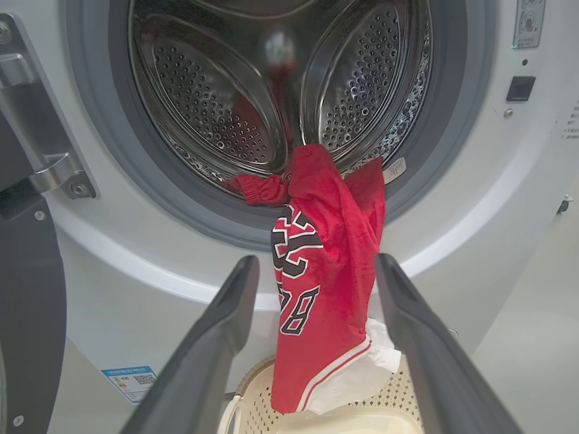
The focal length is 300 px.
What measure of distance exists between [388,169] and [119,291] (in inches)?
12.45

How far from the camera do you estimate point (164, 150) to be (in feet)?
0.922

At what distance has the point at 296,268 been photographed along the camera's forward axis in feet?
0.957

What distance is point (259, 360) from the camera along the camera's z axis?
0.386 metres

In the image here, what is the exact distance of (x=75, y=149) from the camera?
0.249 metres

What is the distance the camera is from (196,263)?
32.4 centimetres

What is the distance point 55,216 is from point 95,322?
157 millimetres

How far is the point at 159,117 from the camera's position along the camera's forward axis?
284 mm

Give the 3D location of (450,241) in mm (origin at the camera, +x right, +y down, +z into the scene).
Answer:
(179, 27, 311)

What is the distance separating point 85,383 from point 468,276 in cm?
56.9

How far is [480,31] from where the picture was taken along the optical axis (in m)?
0.211

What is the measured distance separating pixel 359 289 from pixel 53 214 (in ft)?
0.942

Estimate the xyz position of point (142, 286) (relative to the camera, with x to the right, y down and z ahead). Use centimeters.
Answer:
(-15.7, 7.4, 32.1)

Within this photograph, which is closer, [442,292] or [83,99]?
[83,99]

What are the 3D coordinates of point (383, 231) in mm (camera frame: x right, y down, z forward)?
(103, 16, 315)

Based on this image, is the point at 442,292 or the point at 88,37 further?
the point at 442,292

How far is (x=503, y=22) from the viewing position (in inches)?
8.20

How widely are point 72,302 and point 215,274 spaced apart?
162 mm

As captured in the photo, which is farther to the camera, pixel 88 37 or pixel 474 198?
pixel 474 198

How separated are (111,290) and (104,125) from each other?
178mm

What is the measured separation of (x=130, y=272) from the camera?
1.013 ft
